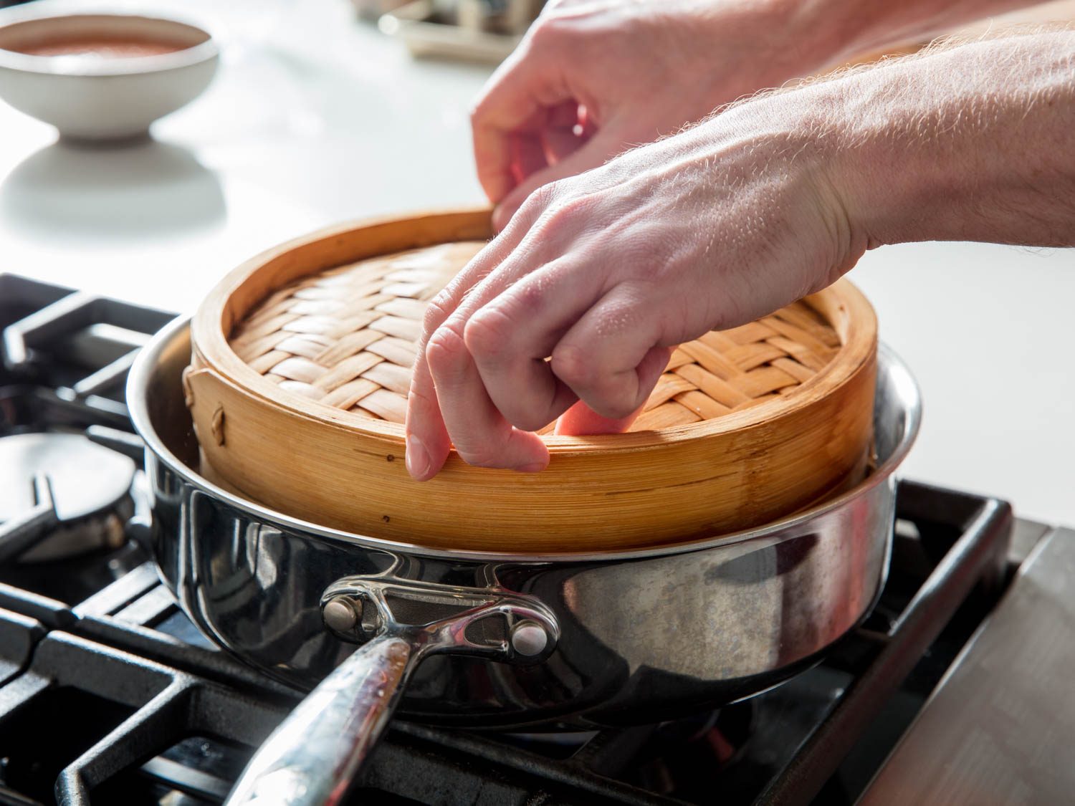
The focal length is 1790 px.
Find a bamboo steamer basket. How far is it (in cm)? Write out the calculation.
Location: (593, 494)
Edge pixels: (184, 376), (866, 446)
Size in the image = sqrt((866 - 184)^2 + (446 - 376)^2) = 686 px
Real size ≈ 25.2 cm
Depth = focal length * real size / size in the image = 1790 * 25.2 / 686 = 65.8 cm
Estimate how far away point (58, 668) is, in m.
0.722
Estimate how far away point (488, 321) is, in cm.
59.1
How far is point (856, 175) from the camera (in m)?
0.610
